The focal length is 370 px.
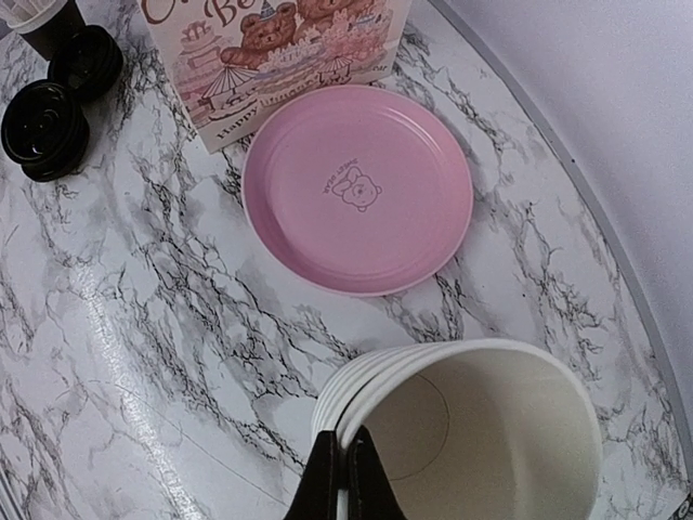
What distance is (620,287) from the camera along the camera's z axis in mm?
328

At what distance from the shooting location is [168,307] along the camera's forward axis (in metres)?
0.297

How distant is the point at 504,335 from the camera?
0.309 m

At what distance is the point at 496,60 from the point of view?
39.0 cm

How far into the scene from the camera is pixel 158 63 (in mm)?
359

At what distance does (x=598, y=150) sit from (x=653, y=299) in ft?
0.612

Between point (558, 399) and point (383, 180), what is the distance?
26.1 cm

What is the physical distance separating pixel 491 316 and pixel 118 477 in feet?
1.210

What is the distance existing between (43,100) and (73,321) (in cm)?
22.7

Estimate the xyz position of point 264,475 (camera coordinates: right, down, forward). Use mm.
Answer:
(-60, 179, 269)

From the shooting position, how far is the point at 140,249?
307mm

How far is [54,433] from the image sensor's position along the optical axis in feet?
0.848

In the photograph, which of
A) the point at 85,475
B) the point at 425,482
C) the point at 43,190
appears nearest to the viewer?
the point at 425,482

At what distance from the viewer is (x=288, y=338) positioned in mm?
298

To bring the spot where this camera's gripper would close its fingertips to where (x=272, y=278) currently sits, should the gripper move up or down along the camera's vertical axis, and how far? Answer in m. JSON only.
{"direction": "up", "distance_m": 0.034}

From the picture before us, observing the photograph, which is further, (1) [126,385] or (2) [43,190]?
(2) [43,190]

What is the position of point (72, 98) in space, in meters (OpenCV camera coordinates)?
(-0.260, -0.156, 0.279)

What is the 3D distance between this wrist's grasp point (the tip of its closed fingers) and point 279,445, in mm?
214

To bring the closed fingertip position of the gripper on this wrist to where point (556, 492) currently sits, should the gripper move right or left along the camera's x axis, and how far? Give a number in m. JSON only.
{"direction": "right", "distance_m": 0.071}

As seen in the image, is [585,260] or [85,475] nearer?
[85,475]

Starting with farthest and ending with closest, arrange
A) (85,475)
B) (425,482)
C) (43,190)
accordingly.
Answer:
1. (43,190)
2. (85,475)
3. (425,482)

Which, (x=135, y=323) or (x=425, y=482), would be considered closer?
(x=425, y=482)

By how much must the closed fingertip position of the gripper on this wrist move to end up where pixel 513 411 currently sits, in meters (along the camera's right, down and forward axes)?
(0.062, 0.003, 0.022)

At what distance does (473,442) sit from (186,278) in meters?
0.258

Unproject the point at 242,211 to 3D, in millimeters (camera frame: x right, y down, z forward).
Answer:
(-84, -40, 321)

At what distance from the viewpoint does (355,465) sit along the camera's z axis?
2.93 inches

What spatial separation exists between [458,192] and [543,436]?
0.807ft
